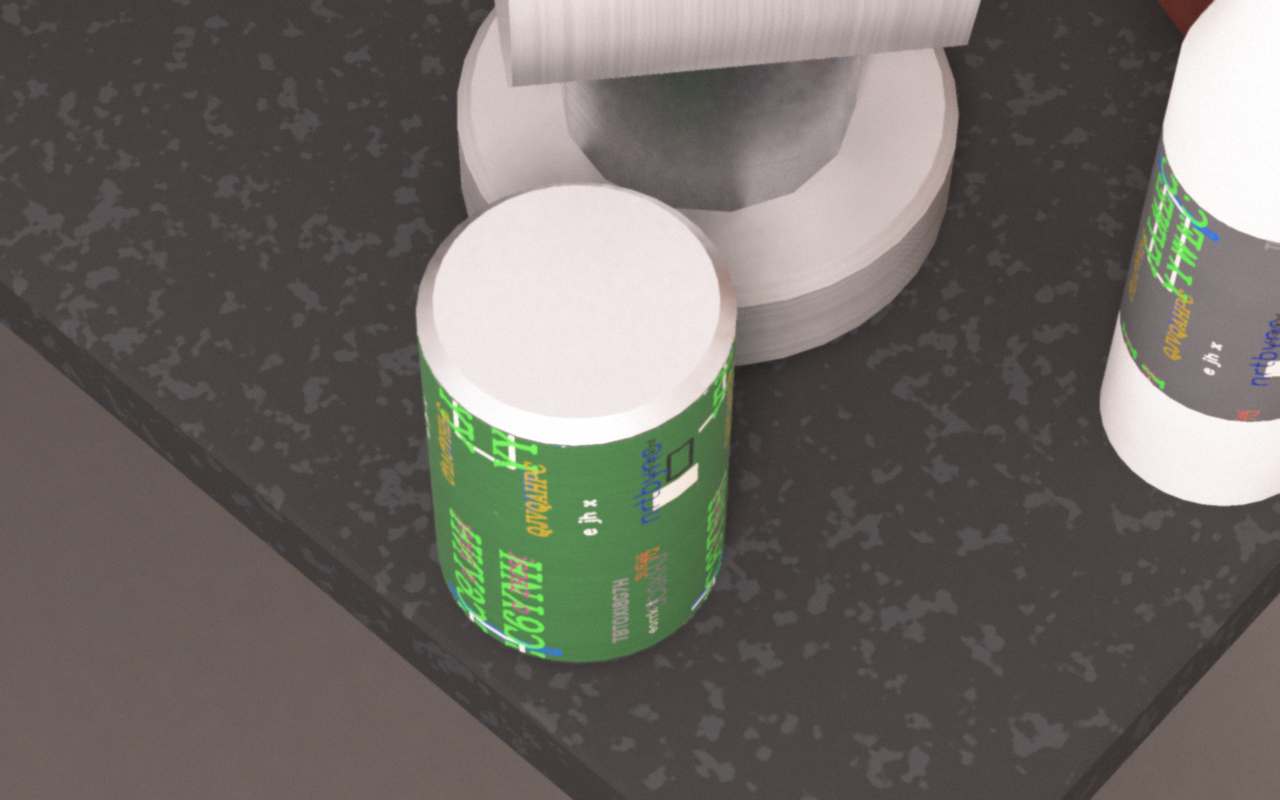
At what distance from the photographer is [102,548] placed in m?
1.804

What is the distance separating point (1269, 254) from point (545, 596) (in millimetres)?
191

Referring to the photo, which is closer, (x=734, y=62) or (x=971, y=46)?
(x=734, y=62)

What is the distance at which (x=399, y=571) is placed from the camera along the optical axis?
79.7 centimetres

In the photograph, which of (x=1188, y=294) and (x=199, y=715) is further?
(x=199, y=715)

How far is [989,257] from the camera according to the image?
2.800ft

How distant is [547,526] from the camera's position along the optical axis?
2.372 feet

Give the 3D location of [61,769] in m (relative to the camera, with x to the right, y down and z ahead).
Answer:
(-0.323, 0.206, 1.725)

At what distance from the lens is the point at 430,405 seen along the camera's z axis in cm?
72.0

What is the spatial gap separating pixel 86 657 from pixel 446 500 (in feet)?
3.478

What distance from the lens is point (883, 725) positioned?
773 mm

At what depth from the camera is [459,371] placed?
69.9 centimetres

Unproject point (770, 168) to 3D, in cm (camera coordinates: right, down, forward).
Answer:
(3.4, -6.1, 80.8)

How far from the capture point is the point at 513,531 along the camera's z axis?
2.395 ft

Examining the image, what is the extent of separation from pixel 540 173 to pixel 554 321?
126 mm

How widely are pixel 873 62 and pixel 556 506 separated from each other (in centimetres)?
19.4

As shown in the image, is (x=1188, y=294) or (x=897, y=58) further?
(x=897, y=58)

